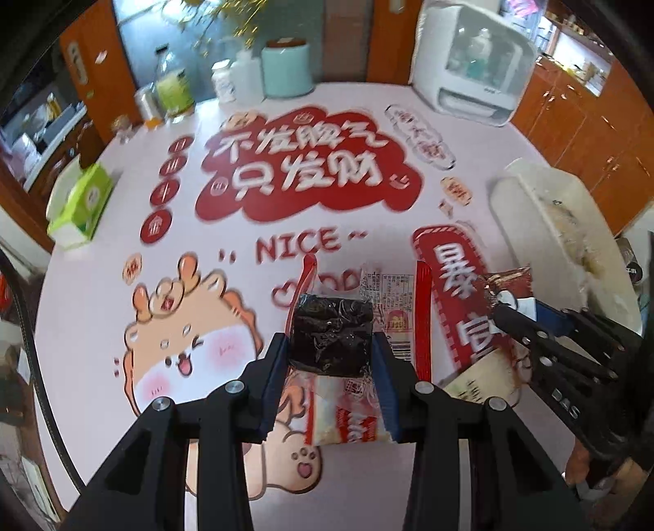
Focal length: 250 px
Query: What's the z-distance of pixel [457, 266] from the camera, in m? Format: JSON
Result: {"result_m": 0.267}
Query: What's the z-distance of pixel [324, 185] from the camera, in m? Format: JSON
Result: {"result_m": 0.314}
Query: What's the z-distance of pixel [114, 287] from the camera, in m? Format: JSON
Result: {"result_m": 0.243}
